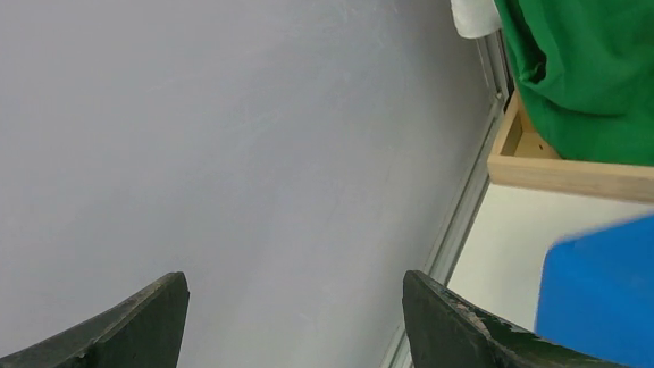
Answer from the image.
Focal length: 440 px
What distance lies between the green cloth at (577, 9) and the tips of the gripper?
420 mm

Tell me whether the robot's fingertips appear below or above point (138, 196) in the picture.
below

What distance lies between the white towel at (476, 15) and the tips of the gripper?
398 mm

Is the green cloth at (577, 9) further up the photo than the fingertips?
yes

